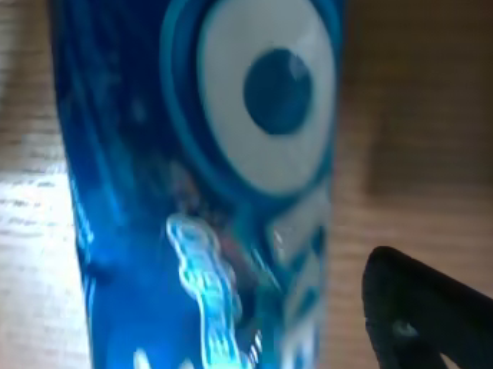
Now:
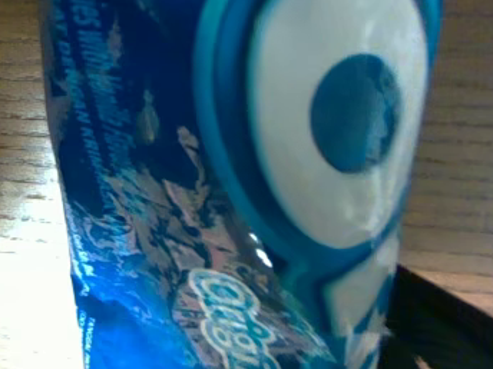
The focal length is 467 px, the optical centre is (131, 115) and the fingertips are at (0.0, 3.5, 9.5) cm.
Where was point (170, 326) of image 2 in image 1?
[153, 274]
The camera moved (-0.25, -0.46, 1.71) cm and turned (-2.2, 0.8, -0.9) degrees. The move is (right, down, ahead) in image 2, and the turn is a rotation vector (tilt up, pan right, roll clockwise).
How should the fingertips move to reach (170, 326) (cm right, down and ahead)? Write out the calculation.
Same point in image 1: (153, 274)
Lens distortion: small
Without the rotation = (153, 274) rotated by (2.2, -0.8, 0.9) degrees = (144, 254)
Disparity in y = 254 - 326 = -72 px
Pixels from centre = 254 - 115 = 139 px
Depth = (focal length · move down - pixels from centre · move ahead) / disparity = (467 · (-0.46) - 139 · 1.71) / (-72) = (-214.82 - 237.69) / (-72) = -452.51 / (-72) = 6.3 cm
Right of the camera = (x - centre x) · depth / focal length = (170 - 131) · 6.3 / 467 = 0.5 cm
Down from the camera = (y - centre y) · depth / focal length = (326 - 115) · 6.3 / 467 = 2.8 cm
From the fingertips = (right, down, depth) - fingertips = (0.5, 2.8, 6.3) - (0.0, 3.5, 9.5) = (0.5, -0.7, -3.2) cm
If I closed now, would that point be between the fingertips? no
